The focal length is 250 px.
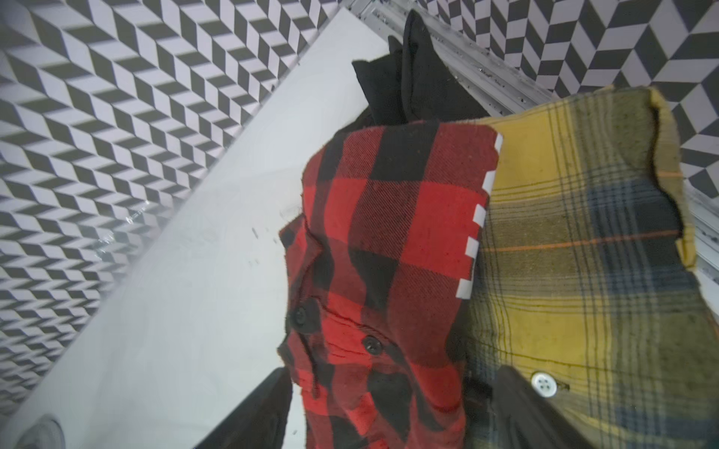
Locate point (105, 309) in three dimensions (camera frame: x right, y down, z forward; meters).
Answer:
(-0.456, 0.140, 0.450)

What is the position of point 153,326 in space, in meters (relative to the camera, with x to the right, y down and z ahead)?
(-0.328, 0.148, 0.398)

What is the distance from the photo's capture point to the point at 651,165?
4.46 inches

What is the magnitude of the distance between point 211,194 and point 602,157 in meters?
0.454

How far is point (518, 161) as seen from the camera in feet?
0.447

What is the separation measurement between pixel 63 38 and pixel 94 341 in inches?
17.59

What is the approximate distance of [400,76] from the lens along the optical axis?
0.229 metres

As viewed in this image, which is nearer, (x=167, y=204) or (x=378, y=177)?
(x=378, y=177)

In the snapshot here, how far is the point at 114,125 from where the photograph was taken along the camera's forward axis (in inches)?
13.42

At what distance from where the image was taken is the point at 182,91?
0.354 m

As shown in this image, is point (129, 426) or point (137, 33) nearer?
point (137, 33)

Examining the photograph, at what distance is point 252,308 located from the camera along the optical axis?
332 millimetres

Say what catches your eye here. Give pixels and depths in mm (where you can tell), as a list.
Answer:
- red shirt [389,232]
- yellow shirt [583,253]: 118 mm

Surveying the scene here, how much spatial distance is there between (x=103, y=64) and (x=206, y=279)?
0.894 ft

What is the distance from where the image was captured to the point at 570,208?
0.406 ft

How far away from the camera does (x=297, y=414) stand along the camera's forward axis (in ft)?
0.879

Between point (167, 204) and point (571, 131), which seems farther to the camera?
point (167, 204)

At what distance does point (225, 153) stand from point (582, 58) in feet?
1.544
